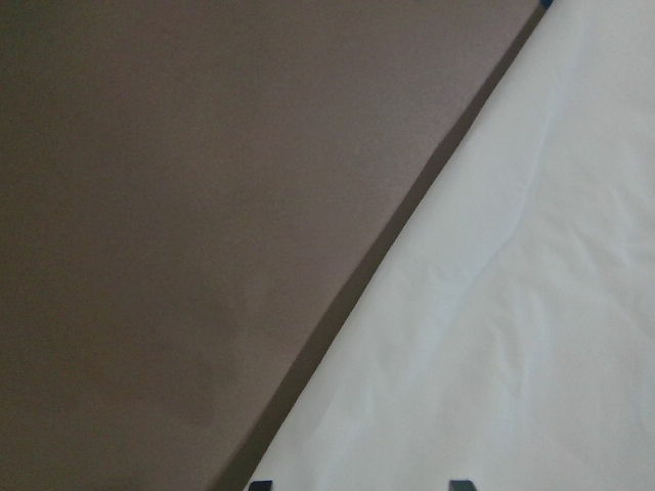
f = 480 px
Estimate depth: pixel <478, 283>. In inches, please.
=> 9.3 inches
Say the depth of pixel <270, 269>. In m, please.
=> 0.196 meters
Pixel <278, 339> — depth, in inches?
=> 7.7 inches
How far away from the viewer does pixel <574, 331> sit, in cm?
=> 26.0 centimeters
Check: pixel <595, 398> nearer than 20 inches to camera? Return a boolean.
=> True
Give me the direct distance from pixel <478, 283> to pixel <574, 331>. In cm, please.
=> 7.0 centimeters
